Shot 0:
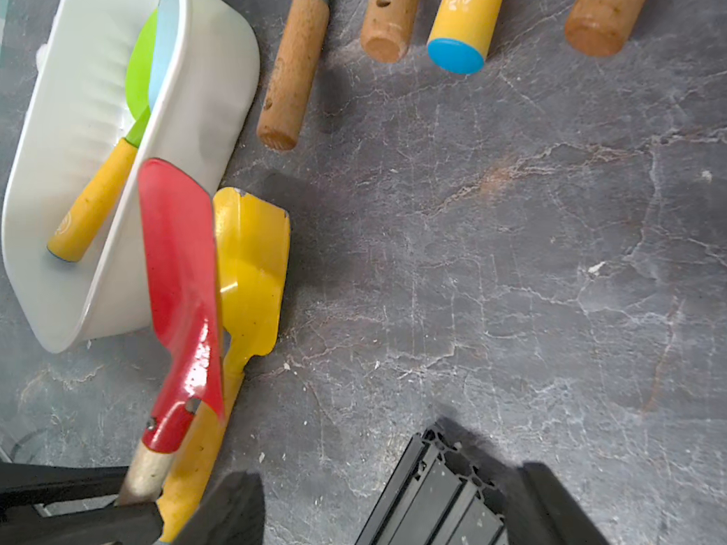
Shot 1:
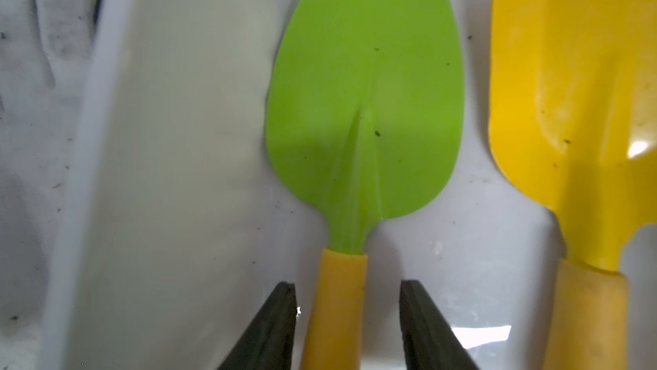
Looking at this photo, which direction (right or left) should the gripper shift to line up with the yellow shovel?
right
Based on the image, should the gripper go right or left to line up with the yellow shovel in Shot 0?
left
